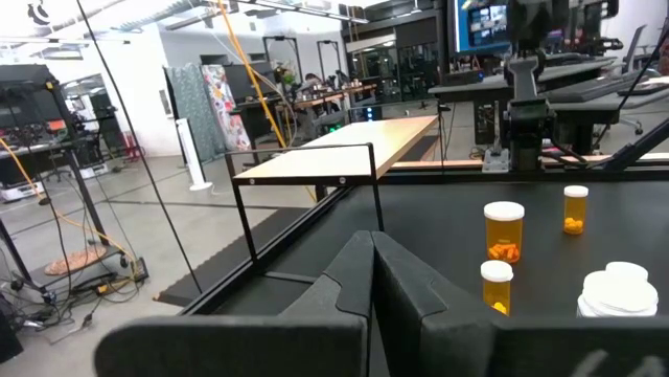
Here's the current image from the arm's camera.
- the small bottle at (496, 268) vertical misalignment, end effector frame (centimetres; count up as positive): -11.9
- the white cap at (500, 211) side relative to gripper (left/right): right
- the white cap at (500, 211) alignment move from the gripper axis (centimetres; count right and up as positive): (18.9, -10.8)
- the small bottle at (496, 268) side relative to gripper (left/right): right
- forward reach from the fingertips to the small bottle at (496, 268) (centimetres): 17.6
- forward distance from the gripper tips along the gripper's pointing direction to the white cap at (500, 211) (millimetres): 287
